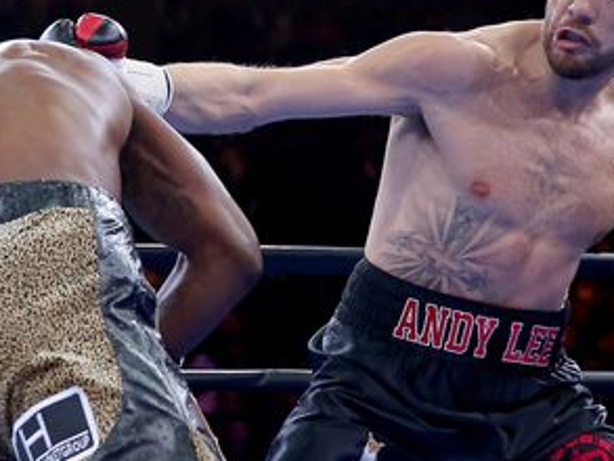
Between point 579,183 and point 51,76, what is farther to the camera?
point 579,183

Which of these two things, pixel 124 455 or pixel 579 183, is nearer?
pixel 124 455

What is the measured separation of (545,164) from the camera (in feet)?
11.1

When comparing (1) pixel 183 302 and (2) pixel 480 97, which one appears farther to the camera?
(2) pixel 480 97

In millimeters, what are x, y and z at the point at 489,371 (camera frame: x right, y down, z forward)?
(288, 223, 3298)

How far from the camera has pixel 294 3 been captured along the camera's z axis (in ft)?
53.3

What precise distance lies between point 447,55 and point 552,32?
0.18 meters

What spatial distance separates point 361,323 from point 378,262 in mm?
105

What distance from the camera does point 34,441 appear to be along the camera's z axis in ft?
8.03

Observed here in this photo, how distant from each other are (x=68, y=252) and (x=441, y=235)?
36.4 inches

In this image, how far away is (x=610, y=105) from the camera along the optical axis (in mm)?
3478

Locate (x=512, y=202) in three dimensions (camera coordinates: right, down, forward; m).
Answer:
(0.33, -0.05, 3.34)

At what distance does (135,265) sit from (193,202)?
168mm

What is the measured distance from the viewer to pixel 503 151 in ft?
11.0

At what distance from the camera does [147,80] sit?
3.18 meters

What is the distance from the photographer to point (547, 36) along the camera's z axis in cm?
339

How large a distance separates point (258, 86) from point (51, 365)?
35.7 inches

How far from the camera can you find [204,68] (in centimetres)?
328

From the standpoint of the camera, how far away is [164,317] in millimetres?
2869

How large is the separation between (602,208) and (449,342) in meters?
0.34

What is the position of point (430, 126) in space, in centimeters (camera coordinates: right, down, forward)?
(20, -17, 338)
